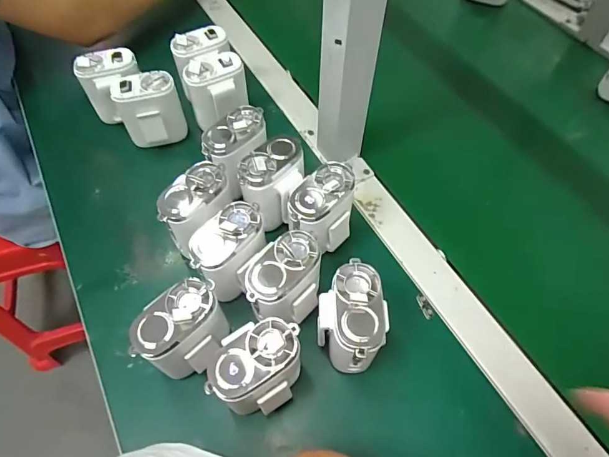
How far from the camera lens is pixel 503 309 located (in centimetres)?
48.6

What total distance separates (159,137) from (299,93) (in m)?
0.193

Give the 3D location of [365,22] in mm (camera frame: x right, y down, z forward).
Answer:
(49, -167, 334)

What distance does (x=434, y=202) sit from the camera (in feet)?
1.679

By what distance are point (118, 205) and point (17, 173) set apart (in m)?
0.288

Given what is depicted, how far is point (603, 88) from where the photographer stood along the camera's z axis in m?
0.546

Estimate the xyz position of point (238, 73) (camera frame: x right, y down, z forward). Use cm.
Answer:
(-7.5, -17.3, 45.8)

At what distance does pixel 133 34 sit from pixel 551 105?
0.684 meters

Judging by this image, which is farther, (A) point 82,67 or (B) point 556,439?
(A) point 82,67

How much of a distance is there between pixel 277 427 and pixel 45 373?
990 mm

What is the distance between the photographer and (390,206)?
0.453 m

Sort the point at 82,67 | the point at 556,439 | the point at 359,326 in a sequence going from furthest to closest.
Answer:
the point at 82,67, the point at 556,439, the point at 359,326

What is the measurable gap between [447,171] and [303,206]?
0.770ft

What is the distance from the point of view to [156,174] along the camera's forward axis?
0.479m

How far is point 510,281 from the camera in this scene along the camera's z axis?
0.488m

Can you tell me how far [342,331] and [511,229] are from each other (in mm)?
297

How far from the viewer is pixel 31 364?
1007 millimetres

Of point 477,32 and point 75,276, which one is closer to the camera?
point 75,276

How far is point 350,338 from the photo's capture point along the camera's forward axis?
0.298m

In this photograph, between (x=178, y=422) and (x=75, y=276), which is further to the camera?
(x=75, y=276)

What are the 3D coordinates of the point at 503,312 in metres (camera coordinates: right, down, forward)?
(0.230, 0.097, 0.485)

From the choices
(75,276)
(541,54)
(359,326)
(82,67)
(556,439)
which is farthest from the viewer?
(541,54)

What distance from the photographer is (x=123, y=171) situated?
467 mm
